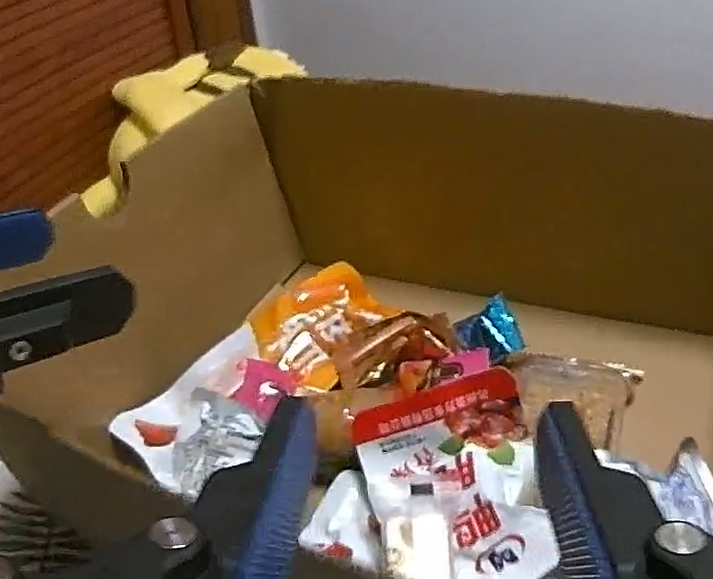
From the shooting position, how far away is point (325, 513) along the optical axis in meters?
0.24

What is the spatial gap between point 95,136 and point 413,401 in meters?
0.91

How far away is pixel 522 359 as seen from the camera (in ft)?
0.94

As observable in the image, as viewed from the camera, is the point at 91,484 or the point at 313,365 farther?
the point at 313,365

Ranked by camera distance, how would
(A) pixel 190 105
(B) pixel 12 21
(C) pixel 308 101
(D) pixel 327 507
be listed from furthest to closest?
(A) pixel 190 105
(B) pixel 12 21
(C) pixel 308 101
(D) pixel 327 507

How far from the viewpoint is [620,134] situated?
10.61 inches

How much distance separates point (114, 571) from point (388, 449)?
0.18m

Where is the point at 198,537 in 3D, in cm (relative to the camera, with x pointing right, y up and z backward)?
(-2.2, -3.4, -8.1)

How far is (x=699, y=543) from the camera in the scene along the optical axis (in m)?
0.07

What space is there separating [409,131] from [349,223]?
0.07 m

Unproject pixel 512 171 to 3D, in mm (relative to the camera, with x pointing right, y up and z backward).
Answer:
(77, 59, -307)

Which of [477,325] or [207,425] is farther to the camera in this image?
[477,325]

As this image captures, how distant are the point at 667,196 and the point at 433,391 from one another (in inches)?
5.85

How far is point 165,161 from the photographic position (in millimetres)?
302

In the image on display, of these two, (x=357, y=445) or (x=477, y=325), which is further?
(x=477, y=325)

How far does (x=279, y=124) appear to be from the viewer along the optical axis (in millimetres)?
360

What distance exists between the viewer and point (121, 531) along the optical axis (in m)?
0.19

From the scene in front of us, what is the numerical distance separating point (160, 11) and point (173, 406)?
37.81 inches

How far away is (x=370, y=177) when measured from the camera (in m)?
0.35

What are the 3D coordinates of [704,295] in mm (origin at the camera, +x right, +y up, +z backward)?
(178, -5, -293)

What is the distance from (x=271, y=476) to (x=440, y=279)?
278mm

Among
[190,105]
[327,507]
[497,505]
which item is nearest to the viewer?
[497,505]

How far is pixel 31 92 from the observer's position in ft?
2.73
